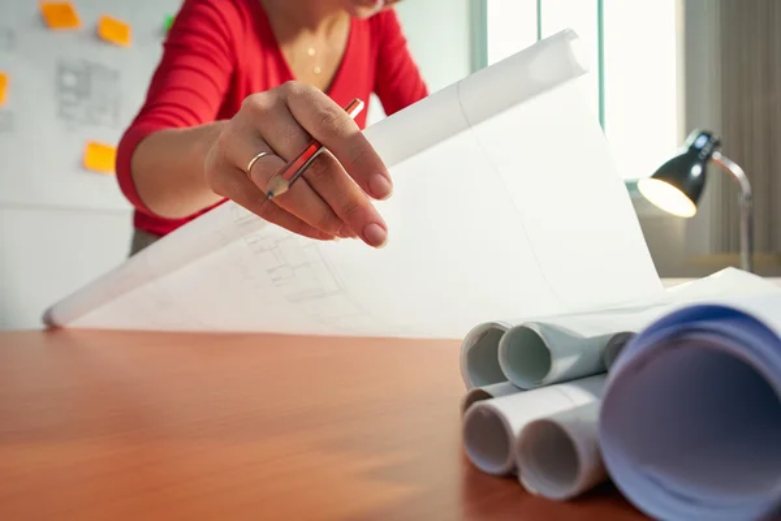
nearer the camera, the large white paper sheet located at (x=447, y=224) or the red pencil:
the red pencil
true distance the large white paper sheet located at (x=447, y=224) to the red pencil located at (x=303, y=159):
24.8 centimeters
